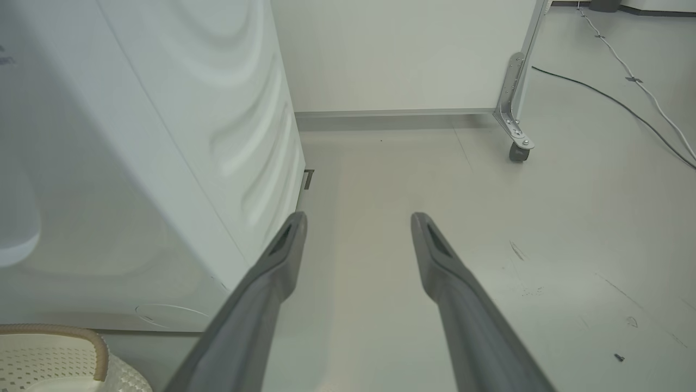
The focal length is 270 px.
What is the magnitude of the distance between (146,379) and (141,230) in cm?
33.1

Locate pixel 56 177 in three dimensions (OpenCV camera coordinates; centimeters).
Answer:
(-21.8, -2.9, 19.2)

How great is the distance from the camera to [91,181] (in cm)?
19.5

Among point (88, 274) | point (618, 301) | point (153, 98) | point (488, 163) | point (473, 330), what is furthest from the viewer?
point (488, 163)

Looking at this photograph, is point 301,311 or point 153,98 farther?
point 301,311

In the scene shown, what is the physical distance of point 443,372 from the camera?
1.293 ft

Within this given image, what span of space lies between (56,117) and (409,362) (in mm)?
472

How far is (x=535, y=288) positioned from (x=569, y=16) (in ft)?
8.63

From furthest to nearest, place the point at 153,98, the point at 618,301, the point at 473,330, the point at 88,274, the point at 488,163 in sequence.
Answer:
1. the point at 488,163
2. the point at 618,301
3. the point at 88,274
4. the point at 153,98
5. the point at 473,330

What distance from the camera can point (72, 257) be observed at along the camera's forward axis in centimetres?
27.1

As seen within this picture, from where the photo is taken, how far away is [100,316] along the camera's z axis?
0.39m

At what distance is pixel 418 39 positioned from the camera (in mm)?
676

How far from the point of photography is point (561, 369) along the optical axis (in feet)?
1.25

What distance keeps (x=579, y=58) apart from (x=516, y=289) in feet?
5.04

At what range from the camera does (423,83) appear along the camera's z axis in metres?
0.75

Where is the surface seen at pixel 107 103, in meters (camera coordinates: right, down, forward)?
(-0.154, -0.073, 0.166)

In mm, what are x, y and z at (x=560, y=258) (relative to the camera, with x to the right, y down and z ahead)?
(425, 85, 514)

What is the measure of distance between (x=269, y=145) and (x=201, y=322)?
308mm

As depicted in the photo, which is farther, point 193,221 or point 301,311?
point 301,311

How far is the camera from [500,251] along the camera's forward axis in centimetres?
53.7

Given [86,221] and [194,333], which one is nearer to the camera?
[86,221]

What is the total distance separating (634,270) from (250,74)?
77.1 centimetres

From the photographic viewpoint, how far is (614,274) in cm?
48.0
